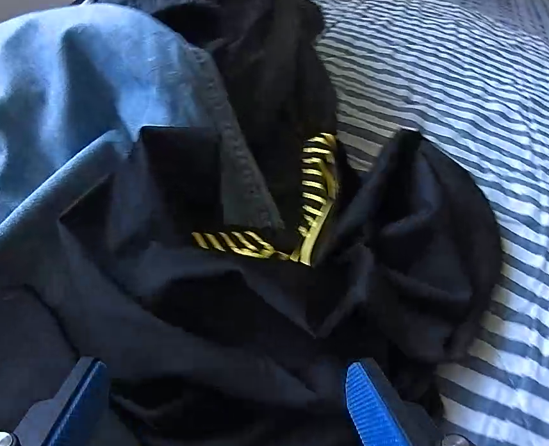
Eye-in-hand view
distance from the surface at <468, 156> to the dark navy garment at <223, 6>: 9.3 inches
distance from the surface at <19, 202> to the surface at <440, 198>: 9.4 inches
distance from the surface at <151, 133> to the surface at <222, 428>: 5.3 inches
